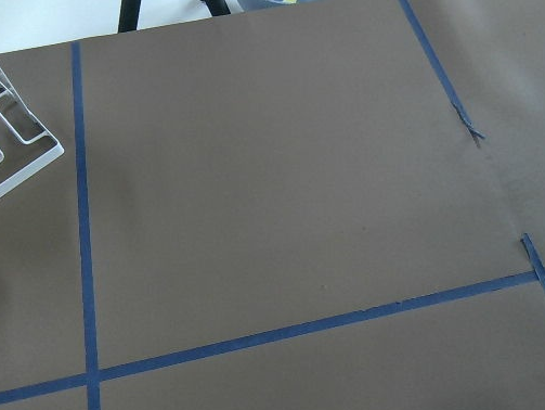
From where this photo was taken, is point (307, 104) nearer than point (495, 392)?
No

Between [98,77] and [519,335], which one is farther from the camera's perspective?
[98,77]

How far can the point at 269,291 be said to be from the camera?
44.6 cm

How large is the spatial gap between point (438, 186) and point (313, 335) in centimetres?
19.7

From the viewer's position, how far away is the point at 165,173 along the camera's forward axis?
51.1 cm

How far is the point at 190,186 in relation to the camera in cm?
50.3

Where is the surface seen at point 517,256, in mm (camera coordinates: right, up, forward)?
(225, -47, 456)

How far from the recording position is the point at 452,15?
613 millimetres

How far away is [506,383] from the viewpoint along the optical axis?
1.314 feet

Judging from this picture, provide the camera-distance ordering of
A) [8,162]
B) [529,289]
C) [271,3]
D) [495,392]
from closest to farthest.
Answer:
1. [495,392]
2. [529,289]
3. [8,162]
4. [271,3]

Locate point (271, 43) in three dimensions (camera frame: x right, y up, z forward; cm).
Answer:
(-0.1, 18.7, 59.7)

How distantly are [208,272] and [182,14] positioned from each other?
45.3 centimetres

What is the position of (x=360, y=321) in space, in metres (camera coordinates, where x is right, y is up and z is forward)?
(0.076, -0.101, 0.430)

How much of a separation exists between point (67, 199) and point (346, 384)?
31.6 cm

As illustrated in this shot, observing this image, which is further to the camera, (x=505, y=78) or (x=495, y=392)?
(x=505, y=78)

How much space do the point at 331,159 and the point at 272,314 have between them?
172 millimetres

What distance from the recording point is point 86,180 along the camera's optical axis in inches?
20.04

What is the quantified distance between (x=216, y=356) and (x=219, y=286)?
6.2 cm

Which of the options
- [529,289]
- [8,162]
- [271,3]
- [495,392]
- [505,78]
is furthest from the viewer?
[271,3]

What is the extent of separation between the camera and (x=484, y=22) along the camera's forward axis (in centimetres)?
60.8

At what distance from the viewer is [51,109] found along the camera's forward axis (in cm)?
55.5

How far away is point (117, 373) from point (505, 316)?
0.333 metres

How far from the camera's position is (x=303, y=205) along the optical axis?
19.25 inches
